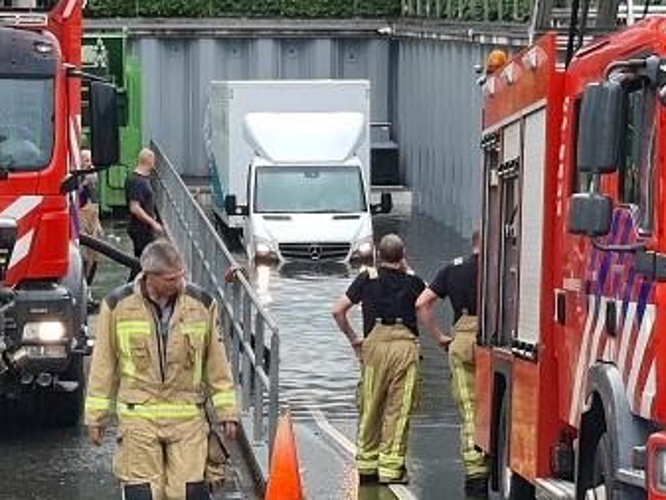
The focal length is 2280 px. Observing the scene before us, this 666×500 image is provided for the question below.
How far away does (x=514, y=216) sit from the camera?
518 inches

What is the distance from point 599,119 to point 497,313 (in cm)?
427

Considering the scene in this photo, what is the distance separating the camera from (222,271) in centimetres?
2163

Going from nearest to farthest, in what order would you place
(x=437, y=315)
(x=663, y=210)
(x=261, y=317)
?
(x=663, y=210)
(x=261, y=317)
(x=437, y=315)

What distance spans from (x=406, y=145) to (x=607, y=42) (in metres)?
34.8

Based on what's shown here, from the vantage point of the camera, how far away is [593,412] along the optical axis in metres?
10.6

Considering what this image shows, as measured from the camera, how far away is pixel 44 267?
16.9 meters

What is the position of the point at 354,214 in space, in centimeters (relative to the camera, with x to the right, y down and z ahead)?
(32, -53, 3397)

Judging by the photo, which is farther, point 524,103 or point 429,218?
point 429,218

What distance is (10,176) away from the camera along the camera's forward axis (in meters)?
16.9

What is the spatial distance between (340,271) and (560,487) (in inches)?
841

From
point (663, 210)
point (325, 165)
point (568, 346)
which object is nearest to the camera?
point (663, 210)

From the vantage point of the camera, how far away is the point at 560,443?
39.3 ft

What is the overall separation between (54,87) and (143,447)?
7060 mm

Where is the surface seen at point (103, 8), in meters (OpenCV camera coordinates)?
(-5.04, -5.30, 50.10)

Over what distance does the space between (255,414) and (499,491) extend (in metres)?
2.75

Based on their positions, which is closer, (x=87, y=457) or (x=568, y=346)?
(x=568, y=346)

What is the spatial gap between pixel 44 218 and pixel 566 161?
6.28 meters

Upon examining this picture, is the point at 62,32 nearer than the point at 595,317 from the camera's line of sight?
No

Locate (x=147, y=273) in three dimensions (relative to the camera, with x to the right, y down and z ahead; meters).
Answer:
(-0.85, 0.11, 10.45)

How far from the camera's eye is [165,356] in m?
10.6

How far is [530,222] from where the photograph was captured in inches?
493

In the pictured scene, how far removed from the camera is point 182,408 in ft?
34.8
